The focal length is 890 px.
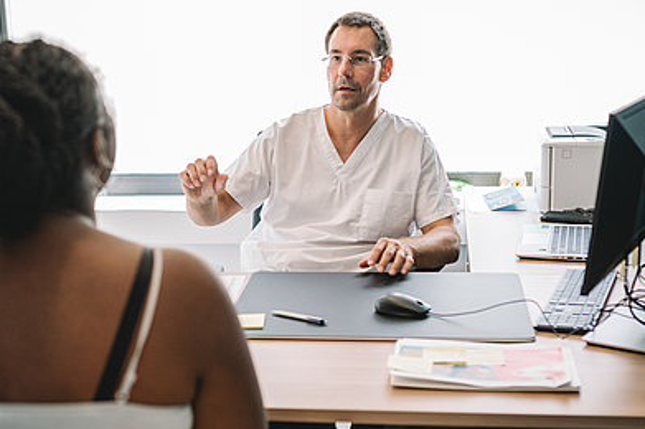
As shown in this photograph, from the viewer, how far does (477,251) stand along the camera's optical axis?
246 centimetres

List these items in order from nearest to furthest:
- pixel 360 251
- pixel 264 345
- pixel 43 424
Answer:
pixel 43 424 < pixel 264 345 < pixel 360 251

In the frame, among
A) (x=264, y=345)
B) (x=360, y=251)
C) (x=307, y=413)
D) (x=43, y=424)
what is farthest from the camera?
(x=360, y=251)

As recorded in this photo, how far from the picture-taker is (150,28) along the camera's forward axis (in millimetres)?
3519

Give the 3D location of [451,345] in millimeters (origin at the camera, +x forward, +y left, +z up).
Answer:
(1678, -240, -245)

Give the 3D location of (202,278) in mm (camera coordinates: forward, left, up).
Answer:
(1020, 138, -73)

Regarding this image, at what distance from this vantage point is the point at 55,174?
3.21ft

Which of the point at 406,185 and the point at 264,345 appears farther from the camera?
the point at 406,185

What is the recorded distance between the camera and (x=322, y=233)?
258 centimetres

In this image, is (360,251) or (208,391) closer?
(208,391)

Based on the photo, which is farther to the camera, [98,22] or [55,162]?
[98,22]

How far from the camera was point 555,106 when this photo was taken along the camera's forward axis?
3452 millimetres

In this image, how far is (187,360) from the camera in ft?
3.28

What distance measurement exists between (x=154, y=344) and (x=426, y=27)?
8.67ft

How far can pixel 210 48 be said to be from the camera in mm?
3514

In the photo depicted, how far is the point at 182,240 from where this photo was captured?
3440 millimetres

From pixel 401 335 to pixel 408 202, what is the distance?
88 cm

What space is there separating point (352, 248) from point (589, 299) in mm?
765

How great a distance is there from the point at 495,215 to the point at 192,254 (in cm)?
200

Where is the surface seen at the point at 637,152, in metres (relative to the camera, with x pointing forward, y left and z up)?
(1.58, -0.55, 0.11)

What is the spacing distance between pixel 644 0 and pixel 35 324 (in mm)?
2971

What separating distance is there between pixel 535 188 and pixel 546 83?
44cm

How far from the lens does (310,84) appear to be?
3515 millimetres
